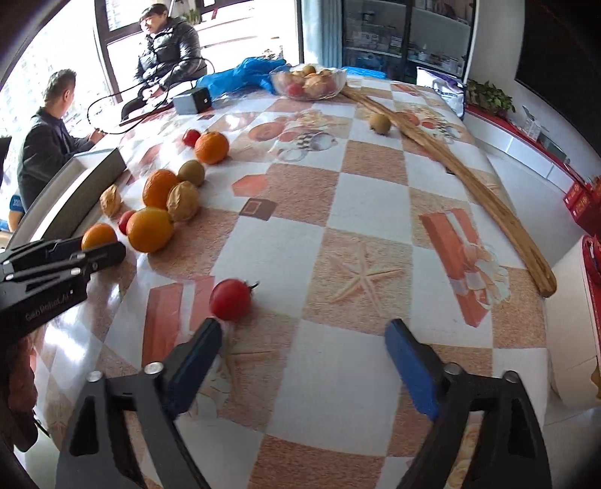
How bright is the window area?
Very bright and overexposed
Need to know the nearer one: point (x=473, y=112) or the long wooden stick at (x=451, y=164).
That would be the long wooden stick at (x=451, y=164).
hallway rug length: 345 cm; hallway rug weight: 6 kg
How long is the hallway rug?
345 cm
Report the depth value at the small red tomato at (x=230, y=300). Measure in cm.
Looks like 11.2 cm.
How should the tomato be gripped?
Grip it gently around its sides so the soft skin doesn't split.
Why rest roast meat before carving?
Resting lets the juices settle so the meat stays moist when cut.
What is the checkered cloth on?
The checkered cloth is on the table.
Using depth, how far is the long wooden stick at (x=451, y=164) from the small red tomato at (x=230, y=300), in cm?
Just about 23.5 cm.
